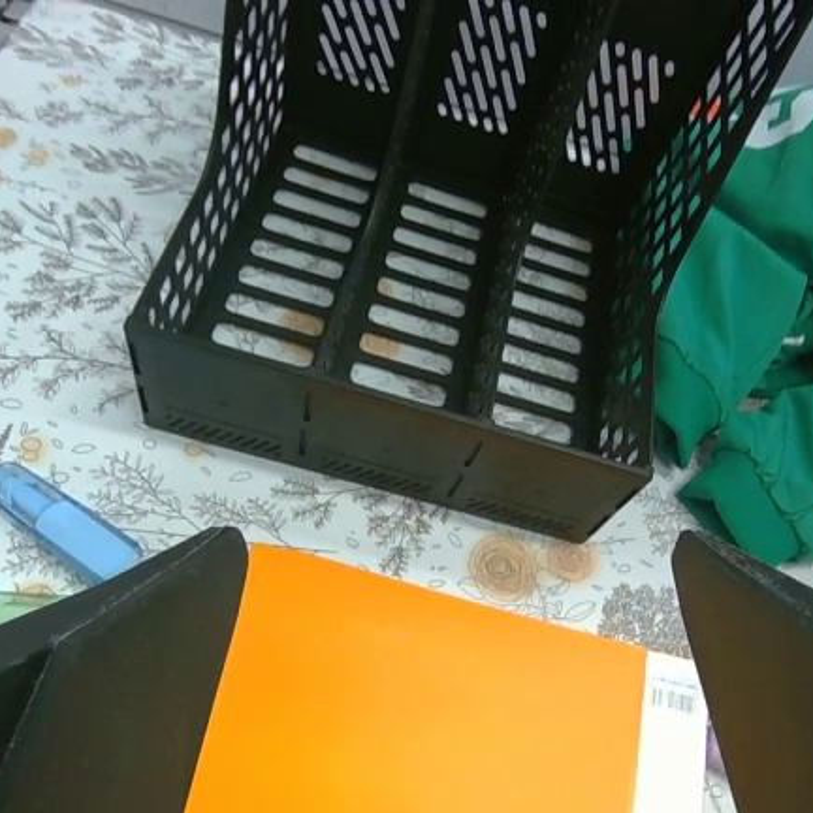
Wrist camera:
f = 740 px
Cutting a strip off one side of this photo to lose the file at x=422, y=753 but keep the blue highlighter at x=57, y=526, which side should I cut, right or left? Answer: right
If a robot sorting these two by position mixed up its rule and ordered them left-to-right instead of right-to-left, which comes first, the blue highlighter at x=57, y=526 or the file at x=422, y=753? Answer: the blue highlighter
